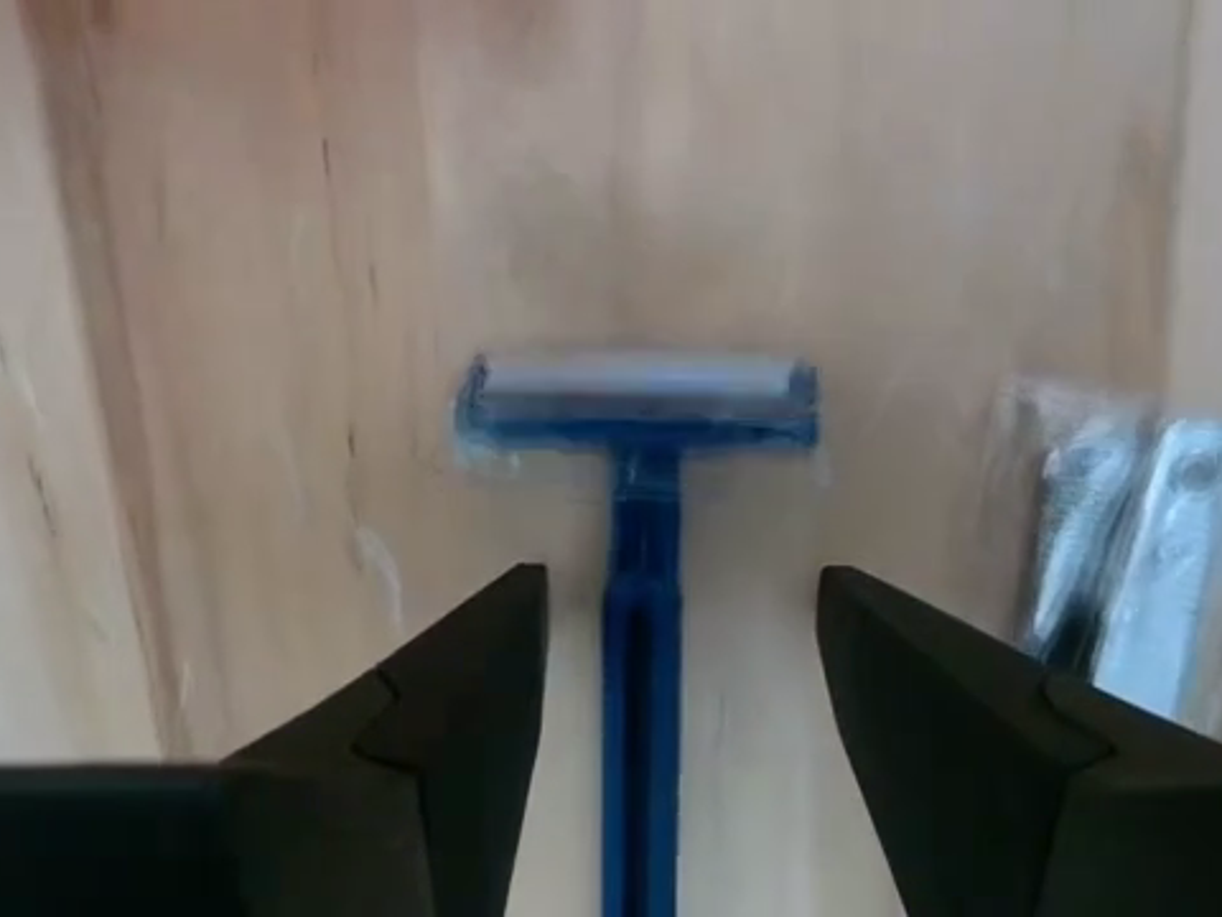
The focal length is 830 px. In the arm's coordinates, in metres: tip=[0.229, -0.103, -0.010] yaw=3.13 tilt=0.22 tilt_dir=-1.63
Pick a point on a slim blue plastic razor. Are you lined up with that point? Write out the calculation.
Slim blue plastic razor: at (640, 485)
Going straight down, the gripper lands at: (688, 611)
Gap right in the image ≈ -0.006 m
Gap up in the image ≈ 0.017 m
Image right, in the arm's axes = (cos(yaw), sin(yaw)) = (cos(3.13), sin(3.13)) = (-1.000, 0.012)
Image up, in the arm's axes = (-sin(yaw), cos(yaw)) = (-0.012, -1.000)
Move = gap right · image right + gap up · image up = -0.006 · (-1.000, 0.012) + 0.017 · (-0.012, -1.000) = (0.006, -0.017) m
Goal = tip + move = (0.229, -0.103) + (0.006, -0.017) = (0.235, -0.120) m
Distance to move = √(0.006² + (-0.017)²) = 0.018 m
Lined up (within 0.02 m)? 0.018 < 0.02, so yes
